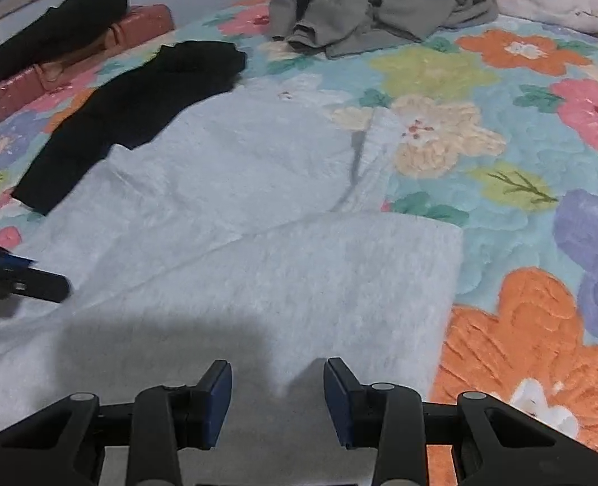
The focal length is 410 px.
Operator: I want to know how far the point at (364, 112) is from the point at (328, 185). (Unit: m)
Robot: roughly 0.123 m
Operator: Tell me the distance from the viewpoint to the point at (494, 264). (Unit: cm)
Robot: Its depth is about 22.9 cm.
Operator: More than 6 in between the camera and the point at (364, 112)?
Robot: Yes.
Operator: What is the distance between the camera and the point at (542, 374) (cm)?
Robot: That's 17.9 cm.
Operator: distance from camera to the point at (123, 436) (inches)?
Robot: The depth is 3.1 in.
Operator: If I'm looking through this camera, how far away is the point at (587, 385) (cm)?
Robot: It's about 16.9 cm away.
